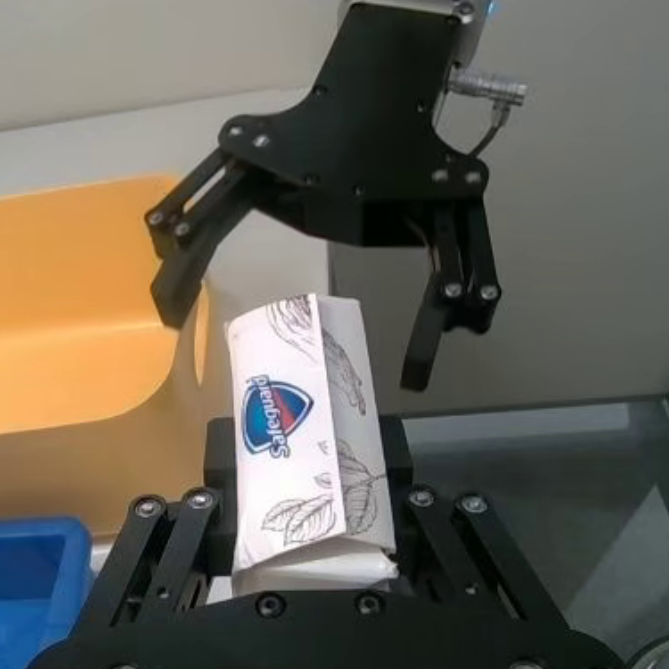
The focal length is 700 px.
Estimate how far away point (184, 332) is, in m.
0.344
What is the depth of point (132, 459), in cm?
33.2
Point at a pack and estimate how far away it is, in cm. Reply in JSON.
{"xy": [298, 429], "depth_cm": 15.0}
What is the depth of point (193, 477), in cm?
36.8
